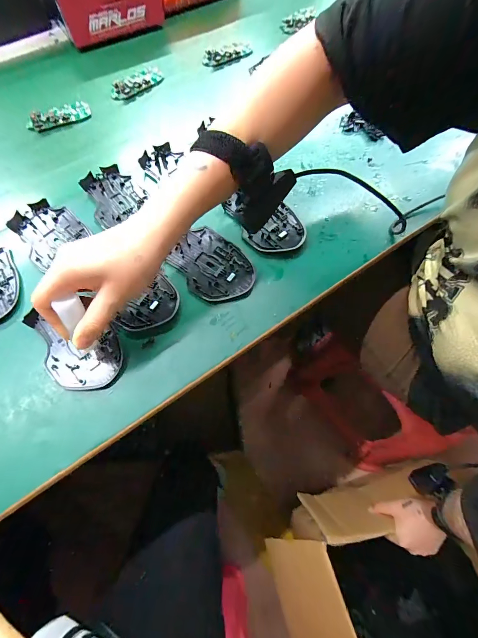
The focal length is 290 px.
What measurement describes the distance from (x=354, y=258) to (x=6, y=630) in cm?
46.6

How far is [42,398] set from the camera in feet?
0.91

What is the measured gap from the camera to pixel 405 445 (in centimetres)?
69.6

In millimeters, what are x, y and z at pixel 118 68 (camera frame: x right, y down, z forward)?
(-217, -444, 505)

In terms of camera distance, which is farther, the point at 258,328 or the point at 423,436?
the point at 423,436

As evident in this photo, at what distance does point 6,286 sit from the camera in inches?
12.50

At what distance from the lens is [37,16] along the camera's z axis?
1.839ft

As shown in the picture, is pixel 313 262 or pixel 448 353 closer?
pixel 448 353

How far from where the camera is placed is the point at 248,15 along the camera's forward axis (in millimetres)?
617

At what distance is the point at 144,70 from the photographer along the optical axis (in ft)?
1.68

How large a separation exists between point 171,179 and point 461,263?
13.52 inches

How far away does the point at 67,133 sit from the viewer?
44.5cm

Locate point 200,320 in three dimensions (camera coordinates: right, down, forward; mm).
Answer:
(-44, 2, 315)

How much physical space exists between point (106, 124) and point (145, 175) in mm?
160

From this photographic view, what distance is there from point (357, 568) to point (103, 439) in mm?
852

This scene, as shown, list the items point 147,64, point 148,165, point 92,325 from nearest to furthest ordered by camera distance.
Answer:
point 92,325, point 148,165, point 147,64

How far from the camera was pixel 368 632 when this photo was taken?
2.358 ft

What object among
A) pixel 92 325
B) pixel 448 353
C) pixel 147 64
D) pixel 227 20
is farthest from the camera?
pixel 227 20

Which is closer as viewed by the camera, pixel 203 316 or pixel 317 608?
pixel 203 316

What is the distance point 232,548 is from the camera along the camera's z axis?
80.9 cm

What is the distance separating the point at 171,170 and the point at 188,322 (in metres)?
0.23

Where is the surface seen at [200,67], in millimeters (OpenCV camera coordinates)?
(-73, -458, 526)

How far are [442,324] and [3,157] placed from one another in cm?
61.5
